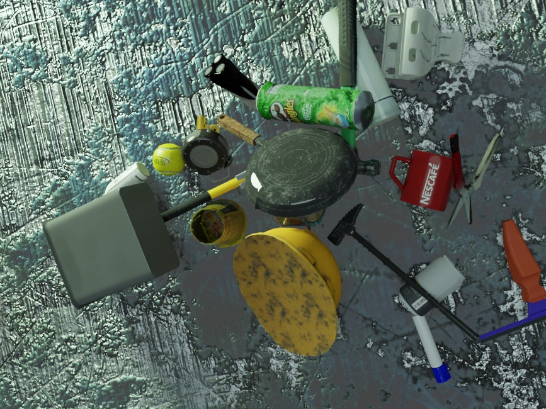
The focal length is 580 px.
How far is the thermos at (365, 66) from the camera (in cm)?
108.2
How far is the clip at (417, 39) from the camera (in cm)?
105.4
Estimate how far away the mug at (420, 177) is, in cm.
106.1
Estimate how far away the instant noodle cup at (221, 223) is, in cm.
112.3
